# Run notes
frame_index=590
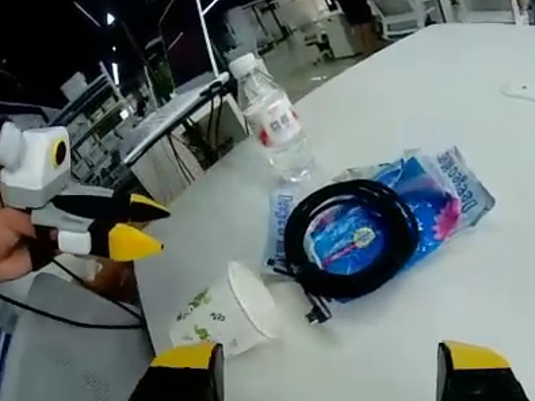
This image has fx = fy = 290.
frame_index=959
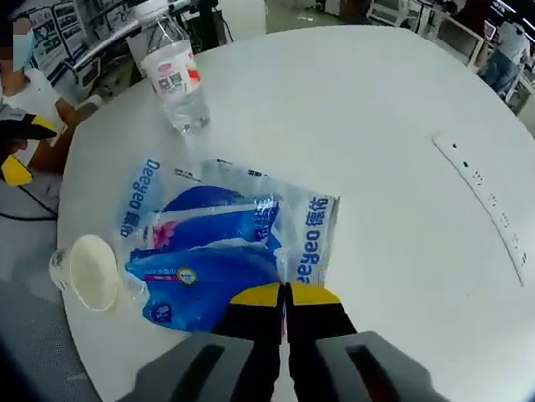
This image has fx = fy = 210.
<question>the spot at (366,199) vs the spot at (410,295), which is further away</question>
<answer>the spot at (366,199)</answer>
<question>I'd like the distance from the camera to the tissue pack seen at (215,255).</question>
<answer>5.4 inches</answer>
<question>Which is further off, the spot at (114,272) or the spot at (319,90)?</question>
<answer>the spot at (319,90)</answer>
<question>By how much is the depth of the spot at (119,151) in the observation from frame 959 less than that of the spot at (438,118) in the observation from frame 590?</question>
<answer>3.1 inches</answer>
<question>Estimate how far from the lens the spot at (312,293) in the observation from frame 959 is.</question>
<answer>3.6 inches</answer>
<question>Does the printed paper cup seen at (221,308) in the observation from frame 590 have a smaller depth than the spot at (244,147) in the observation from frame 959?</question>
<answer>yes</answer>
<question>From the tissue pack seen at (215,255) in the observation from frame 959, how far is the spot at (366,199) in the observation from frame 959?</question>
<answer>5.7 inches</answer>
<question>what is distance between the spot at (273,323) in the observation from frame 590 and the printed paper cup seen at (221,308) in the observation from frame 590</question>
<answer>1.7 inches</answer>
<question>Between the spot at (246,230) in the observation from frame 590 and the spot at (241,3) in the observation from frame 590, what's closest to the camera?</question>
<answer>the spot at (246,230) in the observation from frame 590</answer>
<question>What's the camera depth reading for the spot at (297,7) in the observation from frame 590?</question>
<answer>167.6 inches</answer>
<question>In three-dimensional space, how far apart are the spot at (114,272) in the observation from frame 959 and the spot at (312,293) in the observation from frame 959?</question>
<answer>8.1 inches</answer>
